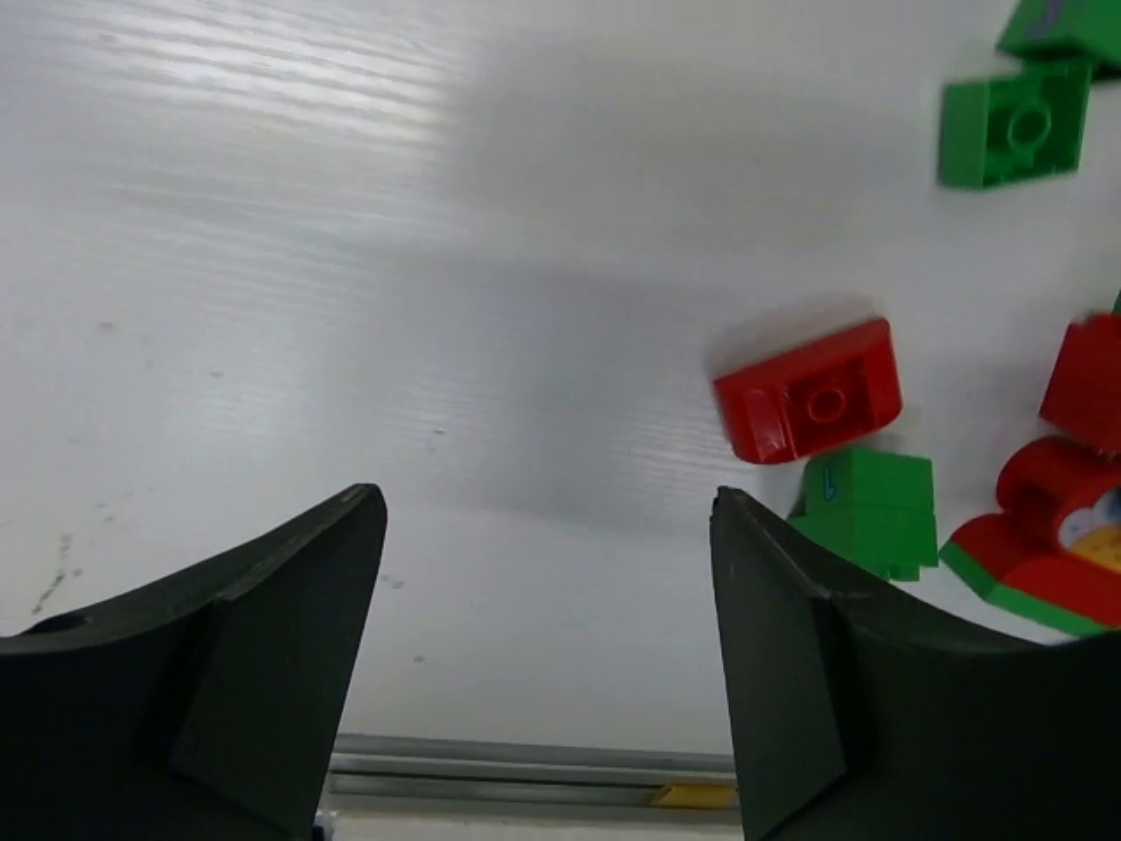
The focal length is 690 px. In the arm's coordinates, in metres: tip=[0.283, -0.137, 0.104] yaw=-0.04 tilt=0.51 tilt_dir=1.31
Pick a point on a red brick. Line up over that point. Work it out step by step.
Red brick: at (810, 391)
Going straight down, the gripper lands at: (510, 369)
Gap right in the picture ≈ 0.099 m
Gap up in the picture ≈ -0.004 m
Picture right, in the arm's axes = (cos(yaw), sin(yaw)) = (cos(-0.04), sin(-0.04)) = (0.999, -0.040)
Picture up, in the arm's axes = (-sin(yaw), cos(yaw)) = (0.040, 0.999)
Move = gap right × picture right + gap up × picture up = 0.099 × (0.999, -0.040) + (-0.004) × (0.040, 0.999) = (0.099, -0.008) m
New position = tip + move = (0.283, -0.137) + (0.099, -0.008) = (0.382, -0.145) m
Length of the move = √(0.099² + (-0.008)²) = 0.099 m
Lined up before the move (within 0.02 m)? 0.099 ≥ 0.02, so no
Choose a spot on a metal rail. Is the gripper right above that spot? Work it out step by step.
Metal rail: at (528, 763)
Going straight down, the gripper lands at: (510, 369)
Gap right in the picture ≈ 0.004 m
Gap up in the picture ≈ -0.192 m
Picture right, in the arm's axes = (cos(yaw), sin(yaw)) = (cos(-0.04), sin(-0.04)) = (0.999, -0.040)
Picture up, in the arm's axes = (-sin(yaw), cos(yaw)) = (0.040, 0.999)
Move = gap right × picture right + gap up × picture up = 0.004 × (0.999, -0.040) + (-0.192) × (0.040, 0.999) = (-0.004, -0.192) m
New position = tip + move = (0.283, -0.137) + (-0.004, -0.192) = (0.279, -0.329) m
Length of the move = √((-0.004)² + (-0.192)²) = 0.192 m
Lined up (within 0.02 m)? 0.192 ≥ 0.02, so no
